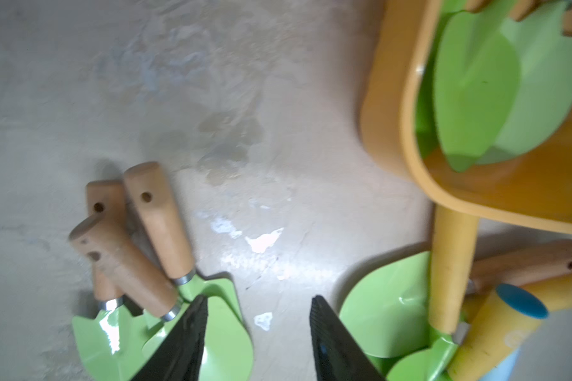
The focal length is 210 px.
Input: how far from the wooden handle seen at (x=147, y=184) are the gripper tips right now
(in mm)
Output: 94 millimeters in a straight line.
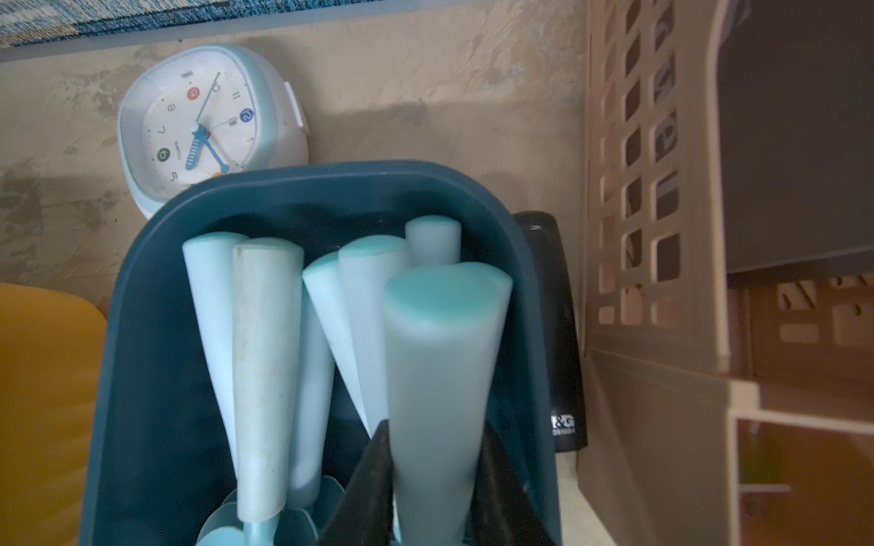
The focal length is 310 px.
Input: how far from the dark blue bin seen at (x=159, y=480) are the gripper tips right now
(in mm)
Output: 128 millimeters in a straight line.
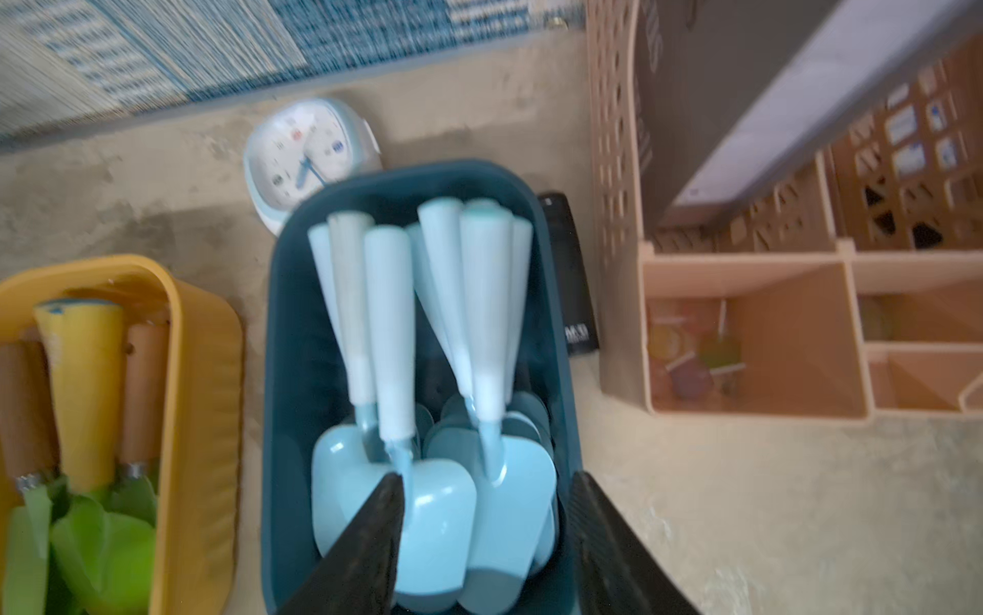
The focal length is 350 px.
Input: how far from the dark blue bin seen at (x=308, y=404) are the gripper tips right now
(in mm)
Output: 166 millimeters in a straight line.
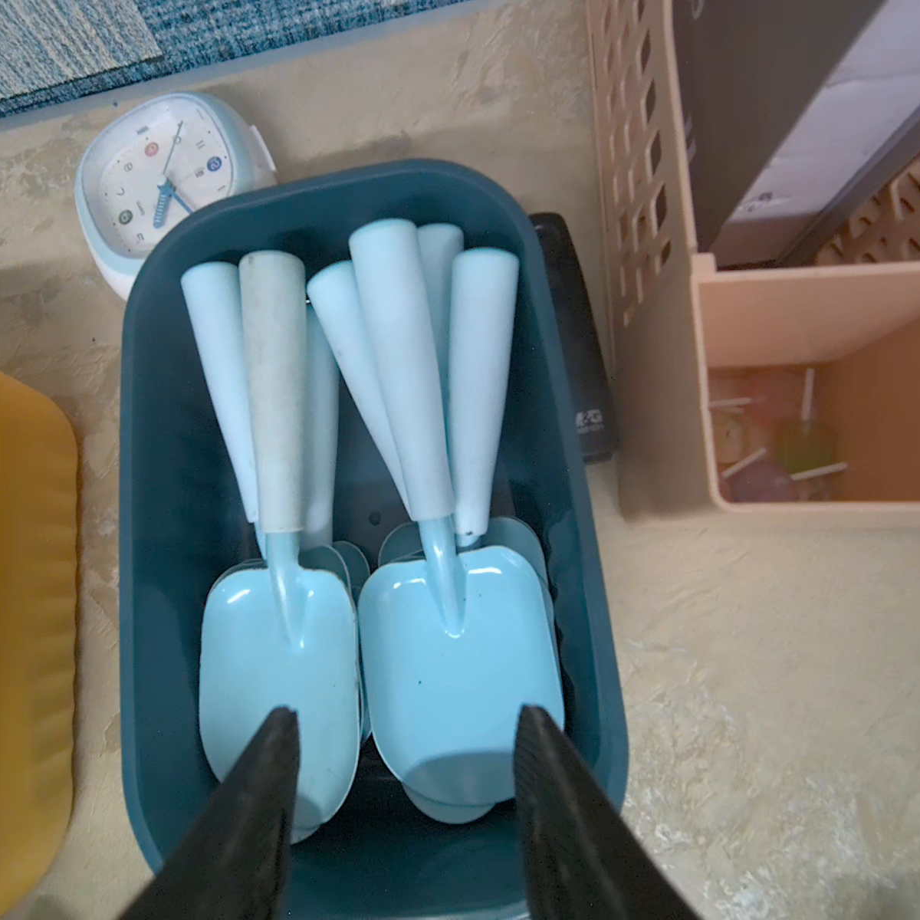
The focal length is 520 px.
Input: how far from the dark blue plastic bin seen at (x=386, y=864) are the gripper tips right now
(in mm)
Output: 118 millimeters in a straight line.
